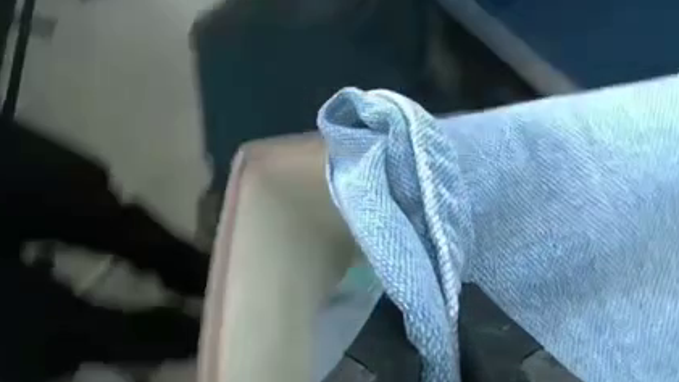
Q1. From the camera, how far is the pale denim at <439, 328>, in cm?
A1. Approximately 8.1 centimeters.

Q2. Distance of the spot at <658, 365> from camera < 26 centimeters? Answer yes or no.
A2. Yes.

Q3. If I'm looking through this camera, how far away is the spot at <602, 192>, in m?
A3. Approximately 0.149 meters.

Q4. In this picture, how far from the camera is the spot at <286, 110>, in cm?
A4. Approximately 51.4 centimeters.

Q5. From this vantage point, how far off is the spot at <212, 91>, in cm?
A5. Approximately 52.0 centimeters.

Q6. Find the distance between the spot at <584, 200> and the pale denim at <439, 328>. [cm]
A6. Approximately 9.0 centimeters.

